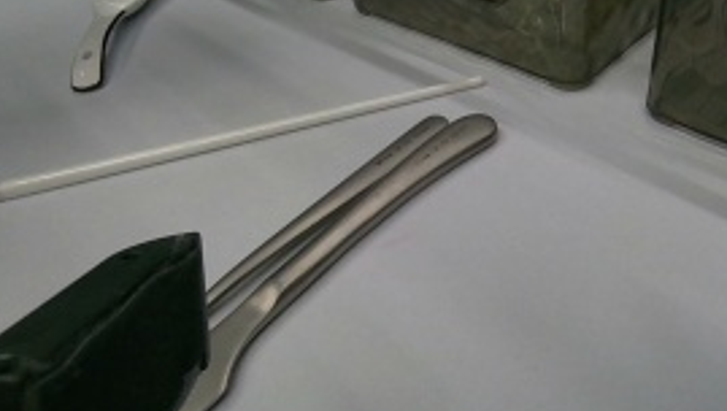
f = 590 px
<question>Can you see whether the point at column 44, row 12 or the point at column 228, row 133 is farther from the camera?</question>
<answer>The point at column 44, row 12.</answer>
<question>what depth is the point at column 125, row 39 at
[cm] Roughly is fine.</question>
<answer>37 cm.</answer>
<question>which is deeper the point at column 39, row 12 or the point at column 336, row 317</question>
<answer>The point at column 39, row 12.</answer>
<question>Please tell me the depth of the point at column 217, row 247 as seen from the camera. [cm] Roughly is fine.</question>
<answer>22 cm.</answer>
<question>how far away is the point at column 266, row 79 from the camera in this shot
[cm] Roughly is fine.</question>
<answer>30 cm.</answer>
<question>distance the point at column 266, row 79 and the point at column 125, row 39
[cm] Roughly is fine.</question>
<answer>12 cm.</answer>
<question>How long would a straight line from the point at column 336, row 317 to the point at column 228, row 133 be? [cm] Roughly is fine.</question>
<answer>12 cm.</answer>
